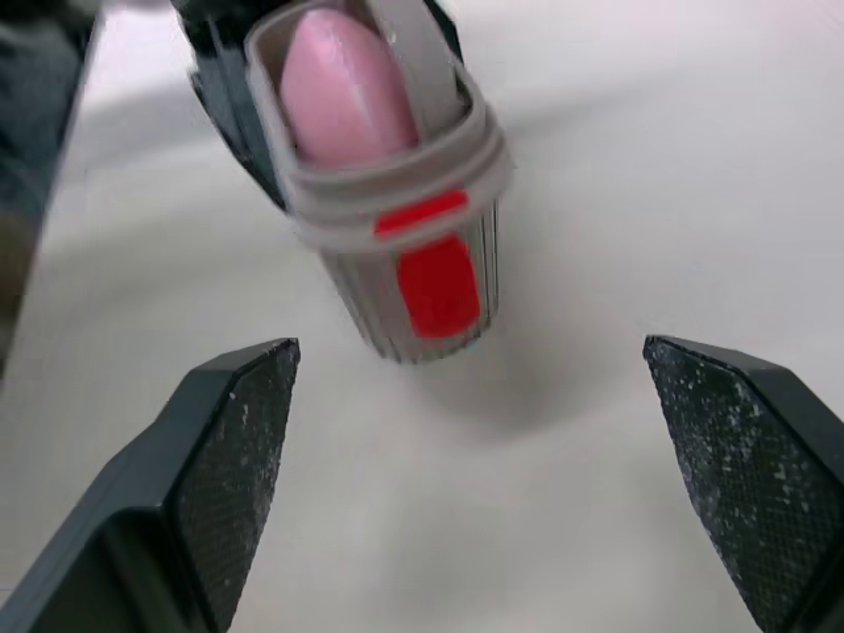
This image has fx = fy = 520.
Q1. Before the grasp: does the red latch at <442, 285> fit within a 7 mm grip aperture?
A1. no

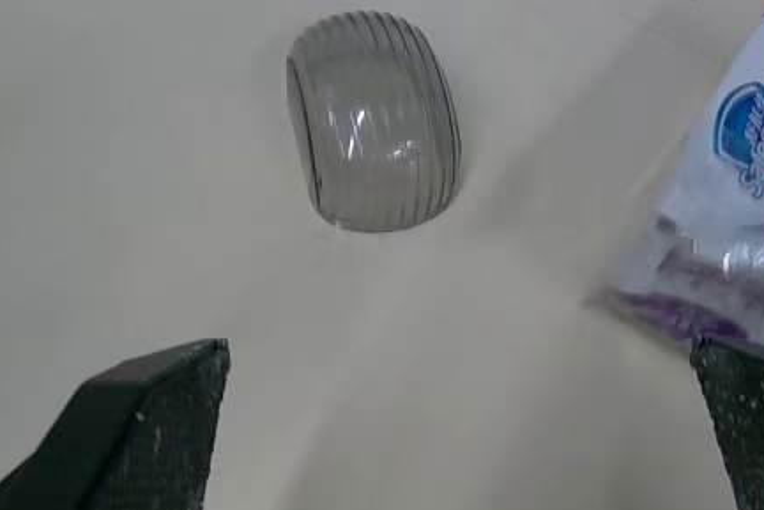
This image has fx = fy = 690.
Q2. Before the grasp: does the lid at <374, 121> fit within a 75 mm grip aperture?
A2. yes

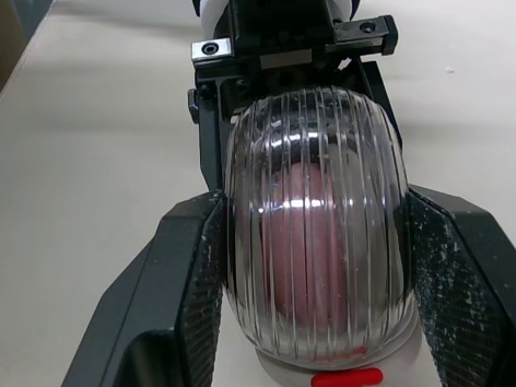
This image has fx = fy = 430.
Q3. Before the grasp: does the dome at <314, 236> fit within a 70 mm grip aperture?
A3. yes

